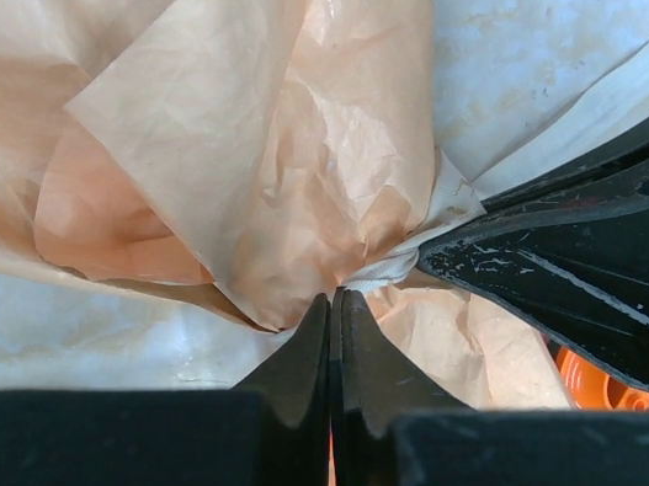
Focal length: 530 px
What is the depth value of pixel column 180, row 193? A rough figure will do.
5 inches
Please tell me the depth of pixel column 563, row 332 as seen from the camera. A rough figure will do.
6 inches
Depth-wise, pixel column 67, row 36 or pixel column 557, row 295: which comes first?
pixel column 67, row 36
